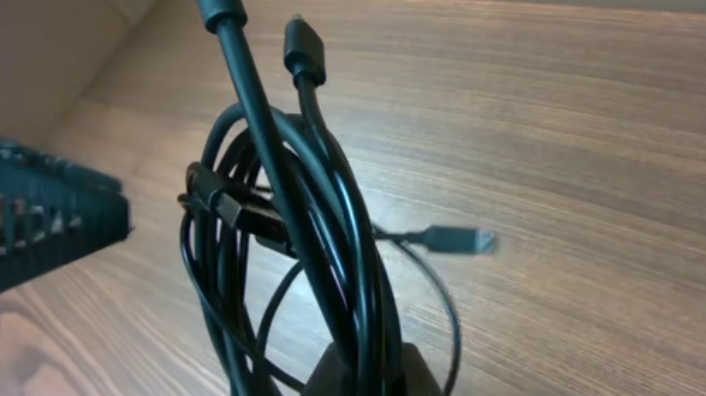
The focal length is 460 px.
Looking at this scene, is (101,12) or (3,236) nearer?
(3,236)

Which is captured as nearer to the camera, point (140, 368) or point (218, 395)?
point (218, 395)

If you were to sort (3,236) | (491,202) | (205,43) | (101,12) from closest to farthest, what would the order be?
(3,236) → (491,202) → (205,43) → (101,12)

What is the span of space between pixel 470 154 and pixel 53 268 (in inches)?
15.14

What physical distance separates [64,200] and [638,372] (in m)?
0.368

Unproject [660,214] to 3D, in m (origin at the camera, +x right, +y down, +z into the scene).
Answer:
(0.254, 0.013, 0.364)

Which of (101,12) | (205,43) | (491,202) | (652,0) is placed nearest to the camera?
(491,202)

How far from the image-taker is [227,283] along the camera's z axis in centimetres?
15.9

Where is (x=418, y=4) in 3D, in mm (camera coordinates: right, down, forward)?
(86, -254, 598)

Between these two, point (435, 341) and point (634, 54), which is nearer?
point (435, 341)

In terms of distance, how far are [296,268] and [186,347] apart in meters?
0.146

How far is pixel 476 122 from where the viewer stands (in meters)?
0.477

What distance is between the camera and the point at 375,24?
24.08 inches

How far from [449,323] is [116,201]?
30.5 centimetres

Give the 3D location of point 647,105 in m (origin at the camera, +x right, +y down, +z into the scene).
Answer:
(0.274, -0.086, 0.411)

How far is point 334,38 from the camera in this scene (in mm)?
633

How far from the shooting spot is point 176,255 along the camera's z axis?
1.835ft

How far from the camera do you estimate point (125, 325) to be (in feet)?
1.771

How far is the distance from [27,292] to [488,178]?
2.047 feet

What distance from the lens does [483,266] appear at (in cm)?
40.4

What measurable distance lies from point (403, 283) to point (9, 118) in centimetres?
72.4

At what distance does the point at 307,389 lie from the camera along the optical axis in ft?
0.236

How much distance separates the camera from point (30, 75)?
2.527ft
